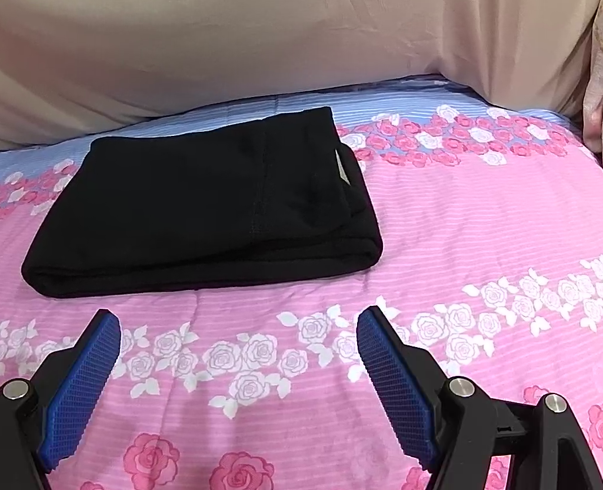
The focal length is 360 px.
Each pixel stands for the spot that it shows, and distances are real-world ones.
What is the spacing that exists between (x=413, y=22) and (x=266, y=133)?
262mm

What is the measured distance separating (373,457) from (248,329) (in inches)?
4.82

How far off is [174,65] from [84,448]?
1.396 ft

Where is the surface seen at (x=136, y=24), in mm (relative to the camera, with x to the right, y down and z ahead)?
(-182, -256, 334)

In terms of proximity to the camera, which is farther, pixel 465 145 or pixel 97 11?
pixel 465 145

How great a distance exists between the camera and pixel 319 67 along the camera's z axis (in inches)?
17.50

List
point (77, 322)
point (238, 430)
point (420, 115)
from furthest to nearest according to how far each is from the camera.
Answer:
point (420, 115)
point (77, 322)
point (238, 430)

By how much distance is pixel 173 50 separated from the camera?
1.240ft

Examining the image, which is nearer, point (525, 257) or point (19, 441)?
point (19, 441)

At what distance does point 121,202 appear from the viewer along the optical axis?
29.4cm

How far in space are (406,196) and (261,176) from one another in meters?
0.150

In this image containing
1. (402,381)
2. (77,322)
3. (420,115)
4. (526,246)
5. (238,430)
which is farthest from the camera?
(420,115)

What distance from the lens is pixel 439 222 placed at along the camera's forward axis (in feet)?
1.063

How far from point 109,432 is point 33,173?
1.490ft

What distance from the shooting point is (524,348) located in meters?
0.221

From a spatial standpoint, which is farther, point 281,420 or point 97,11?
point 97,11

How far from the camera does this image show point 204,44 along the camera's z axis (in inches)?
14.88

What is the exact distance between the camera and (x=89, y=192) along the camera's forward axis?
30.7 centimetres

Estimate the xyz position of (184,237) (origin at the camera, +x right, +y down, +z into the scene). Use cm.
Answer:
(-8.7, -0.5, 26.3)

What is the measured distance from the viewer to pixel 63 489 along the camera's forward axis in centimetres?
15.3

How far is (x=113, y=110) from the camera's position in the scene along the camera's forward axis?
468mm

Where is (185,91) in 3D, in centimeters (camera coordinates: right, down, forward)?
(-15.5, -21.1, 45.0)

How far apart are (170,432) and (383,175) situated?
31.2 centimetres
